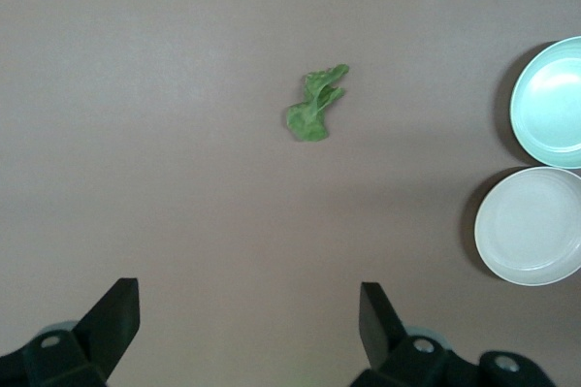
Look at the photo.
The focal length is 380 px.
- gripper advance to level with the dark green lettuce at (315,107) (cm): 41.3
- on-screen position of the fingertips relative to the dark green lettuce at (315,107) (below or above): below
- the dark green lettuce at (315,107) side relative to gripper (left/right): right
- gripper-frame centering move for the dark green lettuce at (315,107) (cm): right 7.3 / up 10.4
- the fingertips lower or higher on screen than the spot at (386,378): higher
